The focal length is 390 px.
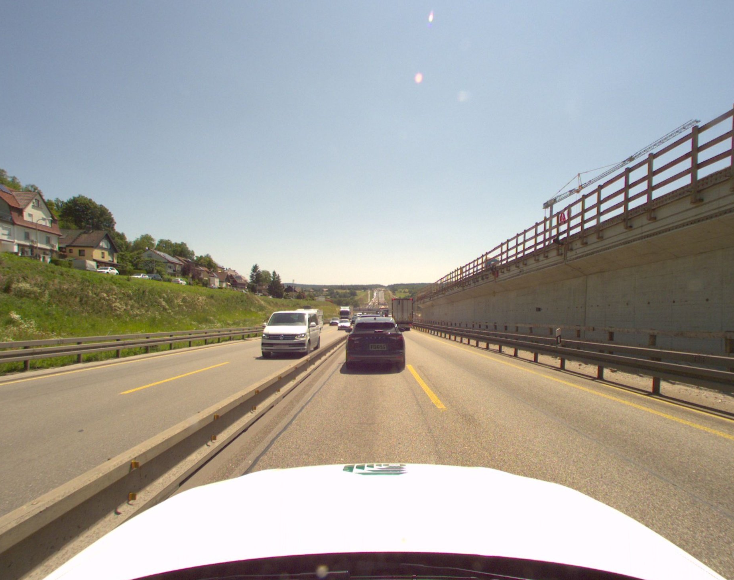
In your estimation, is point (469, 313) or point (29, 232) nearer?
point (29, 232)

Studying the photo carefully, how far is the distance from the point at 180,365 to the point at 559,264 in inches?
641

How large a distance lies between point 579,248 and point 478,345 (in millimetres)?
7710

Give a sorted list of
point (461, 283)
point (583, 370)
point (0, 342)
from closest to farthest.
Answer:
point (0, 342)
point (583, 370)
point (461, 283)

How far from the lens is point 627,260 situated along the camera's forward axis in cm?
1395

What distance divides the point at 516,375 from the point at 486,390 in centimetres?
256

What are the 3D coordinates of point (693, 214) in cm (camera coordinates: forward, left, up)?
(1030, -862, 194)

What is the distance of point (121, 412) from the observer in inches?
251

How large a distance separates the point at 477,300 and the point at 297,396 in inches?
1206

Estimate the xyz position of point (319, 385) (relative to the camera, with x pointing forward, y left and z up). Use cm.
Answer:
(895, 110, -223)

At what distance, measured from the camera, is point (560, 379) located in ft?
30.9

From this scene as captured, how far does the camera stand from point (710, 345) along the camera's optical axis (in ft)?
35.0

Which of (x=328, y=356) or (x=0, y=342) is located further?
(x=328, y=356)

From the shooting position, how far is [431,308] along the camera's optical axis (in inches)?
2582

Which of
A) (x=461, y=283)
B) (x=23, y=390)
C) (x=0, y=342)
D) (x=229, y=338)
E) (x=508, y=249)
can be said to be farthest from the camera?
(x=461, y=283)

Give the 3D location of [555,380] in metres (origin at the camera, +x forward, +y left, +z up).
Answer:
(9.30, -4.61, -2.21)

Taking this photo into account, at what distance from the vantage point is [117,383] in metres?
9.43

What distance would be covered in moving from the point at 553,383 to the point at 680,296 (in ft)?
20.8

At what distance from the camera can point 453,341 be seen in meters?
26.0

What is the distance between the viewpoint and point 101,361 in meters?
14.1

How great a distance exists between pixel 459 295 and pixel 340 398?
1362 inches

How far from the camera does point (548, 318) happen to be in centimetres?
2081

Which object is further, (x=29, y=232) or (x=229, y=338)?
(x=229, y=338)
